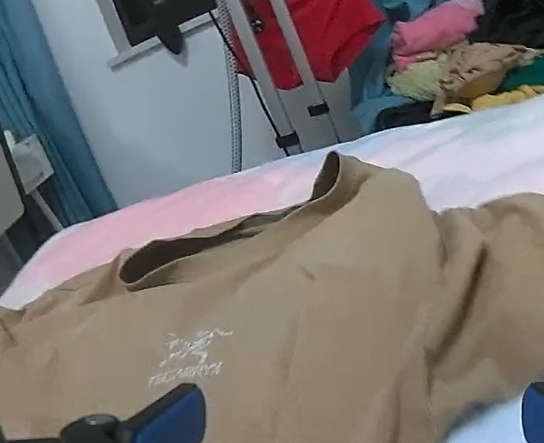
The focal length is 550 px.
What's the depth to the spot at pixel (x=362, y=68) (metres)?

approx. 1.405 metres

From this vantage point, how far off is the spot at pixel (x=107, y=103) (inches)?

approx. 73.5 inches

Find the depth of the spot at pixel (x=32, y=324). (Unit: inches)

approx. 19.9 inches

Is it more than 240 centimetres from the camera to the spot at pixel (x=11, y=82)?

no

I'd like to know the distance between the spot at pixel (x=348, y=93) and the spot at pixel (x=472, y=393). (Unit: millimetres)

approx. 1275 millimetres

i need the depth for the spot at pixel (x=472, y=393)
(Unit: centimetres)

approx. 24.7 centimetres

